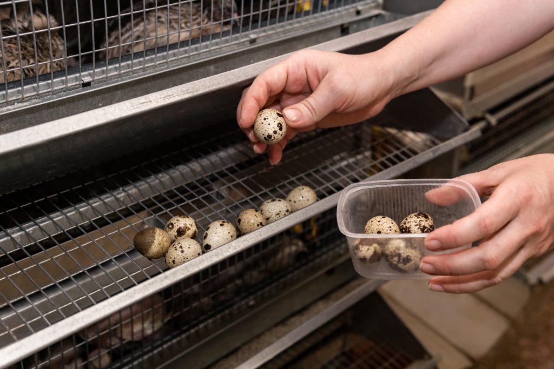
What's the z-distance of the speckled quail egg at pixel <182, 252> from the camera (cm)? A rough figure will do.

69 cm.

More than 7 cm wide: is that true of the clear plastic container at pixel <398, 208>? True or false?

True.

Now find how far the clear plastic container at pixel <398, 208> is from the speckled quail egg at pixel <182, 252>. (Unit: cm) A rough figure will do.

19 cm.

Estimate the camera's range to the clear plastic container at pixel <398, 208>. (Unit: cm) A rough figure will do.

71 cm.

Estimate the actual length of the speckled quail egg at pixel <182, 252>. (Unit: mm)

32 mm.

